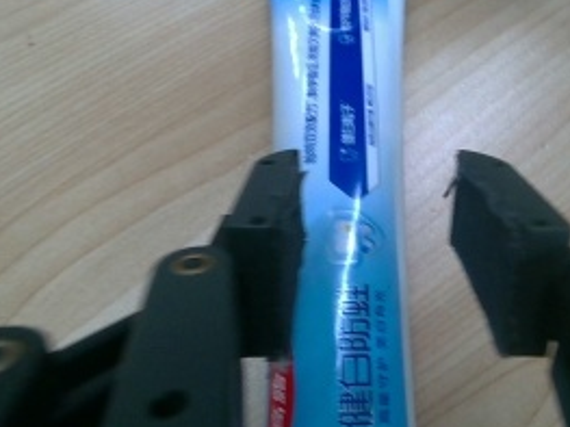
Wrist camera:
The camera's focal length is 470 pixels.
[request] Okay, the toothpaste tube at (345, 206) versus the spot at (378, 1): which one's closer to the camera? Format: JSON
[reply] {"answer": "toothpaste tube at (345, 206)"}
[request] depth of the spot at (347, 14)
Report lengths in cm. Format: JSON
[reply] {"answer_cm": 15.3}
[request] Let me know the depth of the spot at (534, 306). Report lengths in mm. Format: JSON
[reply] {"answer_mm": 74}
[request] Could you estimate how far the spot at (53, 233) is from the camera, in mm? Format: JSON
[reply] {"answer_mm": 170}
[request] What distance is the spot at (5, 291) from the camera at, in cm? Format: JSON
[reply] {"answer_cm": 16.5}
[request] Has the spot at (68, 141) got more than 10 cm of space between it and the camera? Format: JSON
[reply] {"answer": true}
